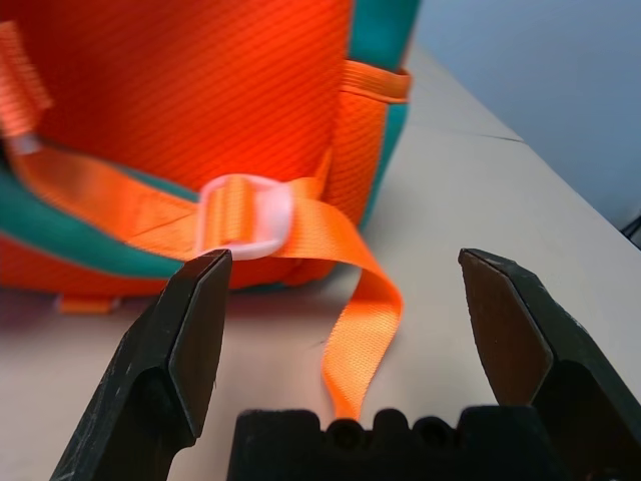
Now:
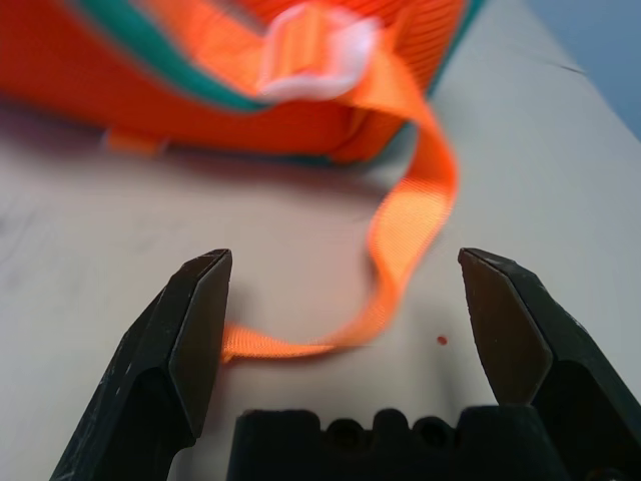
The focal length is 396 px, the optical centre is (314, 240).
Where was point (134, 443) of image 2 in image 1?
on the gripper
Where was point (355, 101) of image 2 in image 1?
[288, 249]
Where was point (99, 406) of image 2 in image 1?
on the gripper
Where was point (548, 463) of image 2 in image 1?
on the gripper
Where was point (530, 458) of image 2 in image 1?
on the gripper
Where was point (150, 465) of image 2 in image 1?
on the gripper
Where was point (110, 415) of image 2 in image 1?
on the gripper
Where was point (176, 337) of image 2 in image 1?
on the gripper
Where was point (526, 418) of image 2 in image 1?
on the gripper
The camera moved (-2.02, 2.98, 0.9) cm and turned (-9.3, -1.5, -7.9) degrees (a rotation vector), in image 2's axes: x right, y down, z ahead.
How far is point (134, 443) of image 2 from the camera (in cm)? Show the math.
Same point in image 1: it moves with the camera, so can't triangulate
Estimated depth ≈ 6.6 cm
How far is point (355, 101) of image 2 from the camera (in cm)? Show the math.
Same point in image 1: (288, 249)
Lens distortion: small
Without the rotation = (288, 249) rotated by (9.3, 1.5, 7.9) degrees = (302, 182)
Shift in y = 182 − 101 = 81 px
Pixels from centre = 182 − 240 = -58 px
Depth = (focal length × move down − pixels from centre × move ahead) ÷ shift = (396 × 2.98 − (-58) × 0.9) ÷ 81 = (1180.08 − (-52.2)) ÷ 81 = 1232.28 ÷ 81 = 15.2 cm
